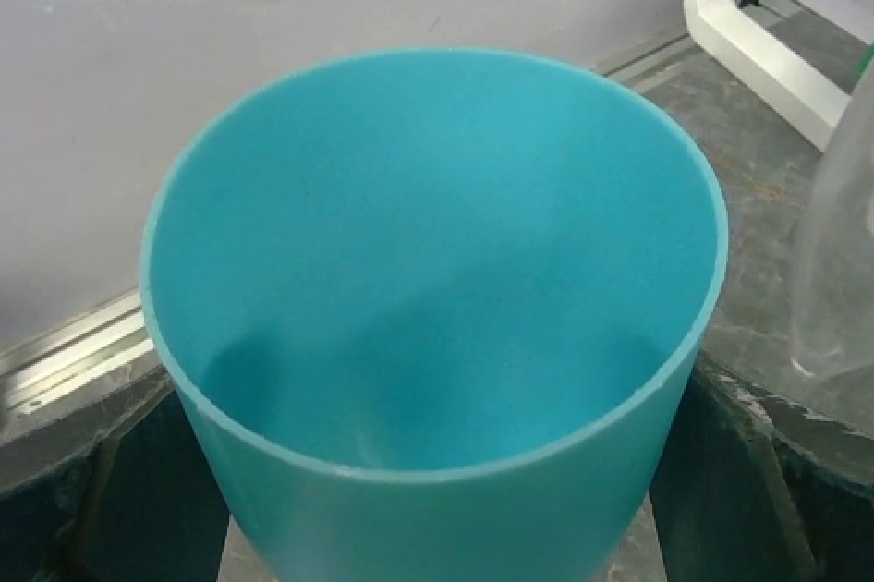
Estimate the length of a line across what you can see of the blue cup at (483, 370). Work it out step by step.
True size ≈ 6.1 cm
Edge pixels: (169, 370), (688, 370)
Size in the image = 688 − 169 = 519 px
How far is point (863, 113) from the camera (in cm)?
16.0
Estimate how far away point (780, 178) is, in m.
0.407
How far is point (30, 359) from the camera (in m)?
0.334
